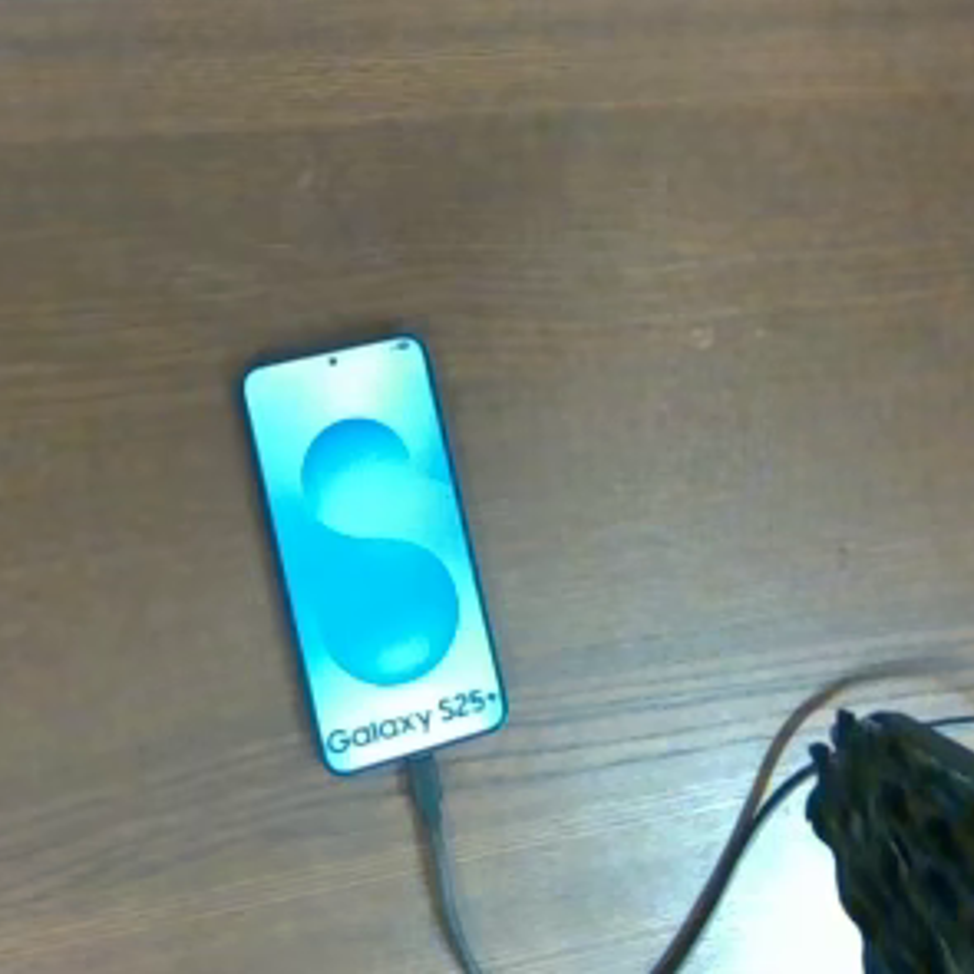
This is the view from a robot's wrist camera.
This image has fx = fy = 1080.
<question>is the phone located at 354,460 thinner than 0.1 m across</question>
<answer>Yes</answer>
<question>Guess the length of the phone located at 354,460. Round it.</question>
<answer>Approx. 0.16 m</answer>
